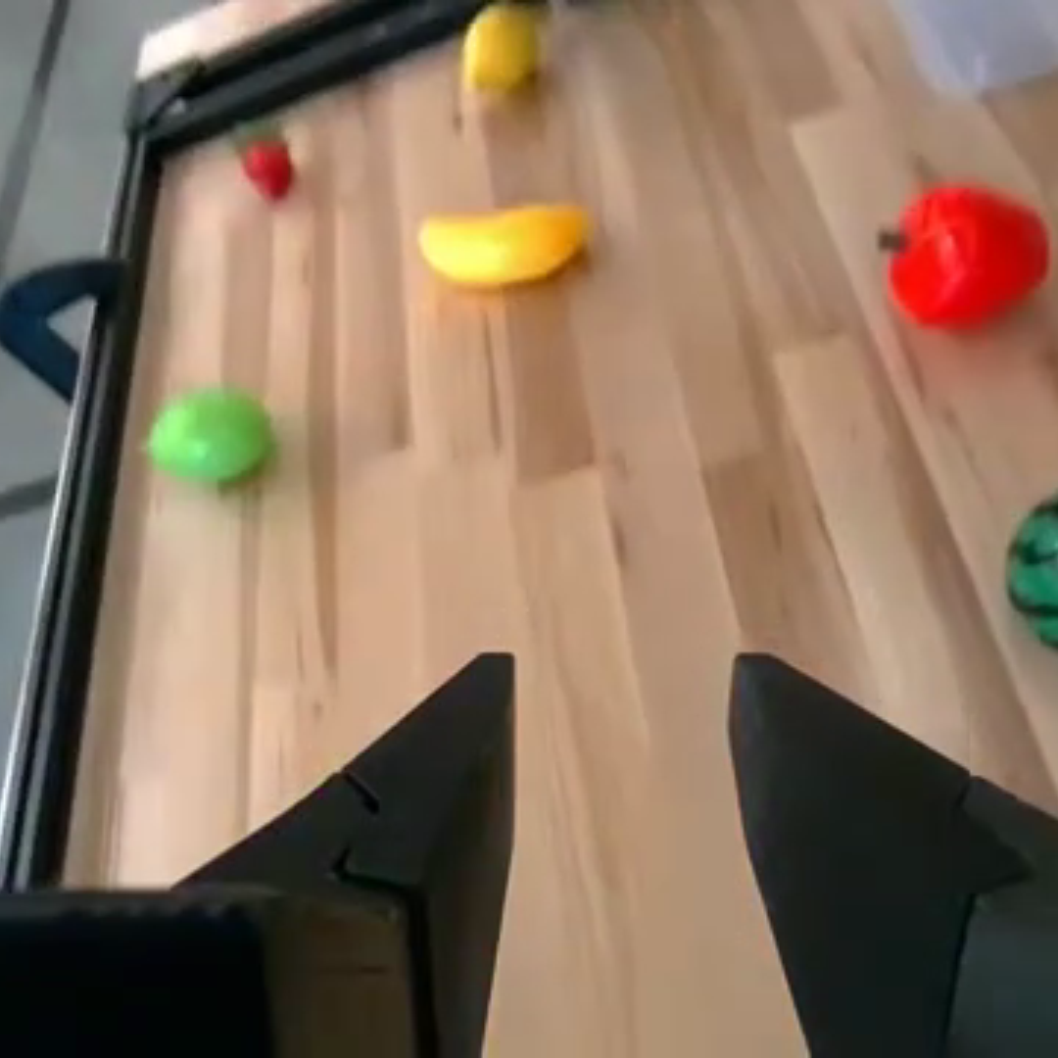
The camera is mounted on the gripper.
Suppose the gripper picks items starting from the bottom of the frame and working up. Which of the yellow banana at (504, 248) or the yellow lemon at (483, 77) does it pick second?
The yellow lemon

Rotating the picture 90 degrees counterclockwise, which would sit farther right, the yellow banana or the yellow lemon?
The yellow banana

